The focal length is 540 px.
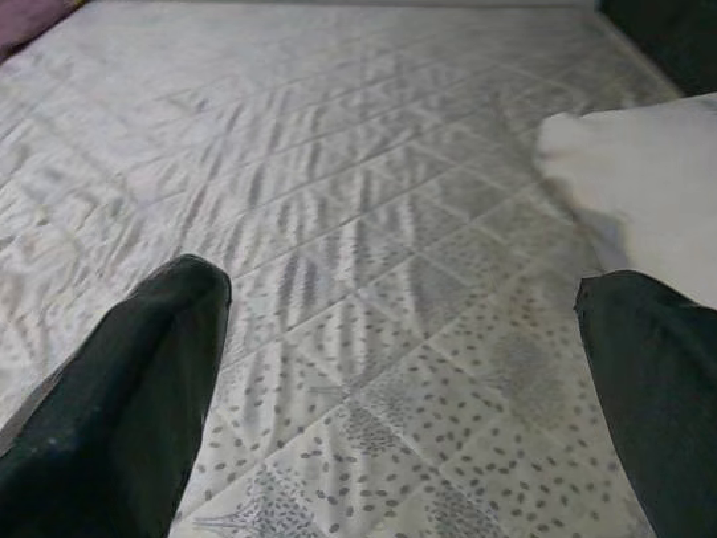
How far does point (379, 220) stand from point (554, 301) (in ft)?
0.75

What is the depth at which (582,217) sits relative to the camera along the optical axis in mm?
632

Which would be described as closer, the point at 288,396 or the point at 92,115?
the point at 288,396

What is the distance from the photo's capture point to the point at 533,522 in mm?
407

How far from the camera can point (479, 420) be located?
1.540ft

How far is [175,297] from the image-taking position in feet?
0.26

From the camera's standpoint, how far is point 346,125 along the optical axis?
85.7 cm

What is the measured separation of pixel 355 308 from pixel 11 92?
0.79 meters

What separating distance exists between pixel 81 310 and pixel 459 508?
1.372 feet

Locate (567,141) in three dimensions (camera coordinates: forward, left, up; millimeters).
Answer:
(699, -273, 167)

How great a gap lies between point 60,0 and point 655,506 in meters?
1.48

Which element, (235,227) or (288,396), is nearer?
(288,396)

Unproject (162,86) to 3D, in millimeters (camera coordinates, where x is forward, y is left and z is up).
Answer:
(951, 347, 323)

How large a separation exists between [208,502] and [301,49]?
36.07 inches

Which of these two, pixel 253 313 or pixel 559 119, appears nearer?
pixel 253 313

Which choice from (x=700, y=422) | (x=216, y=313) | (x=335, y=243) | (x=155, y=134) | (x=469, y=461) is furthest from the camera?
(x=155, y=134)

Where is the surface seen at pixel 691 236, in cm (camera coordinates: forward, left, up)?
(48.3, -30.0, 2.9)

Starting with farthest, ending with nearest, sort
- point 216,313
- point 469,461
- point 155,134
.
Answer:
point 155,134
point 469,461
point 216,313

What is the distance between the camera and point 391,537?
398 mm

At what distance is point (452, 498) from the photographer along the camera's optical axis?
41.9 cm

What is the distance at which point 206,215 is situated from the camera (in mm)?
681

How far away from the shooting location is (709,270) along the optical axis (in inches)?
17.88

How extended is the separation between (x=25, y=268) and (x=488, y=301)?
51.8 centimetres
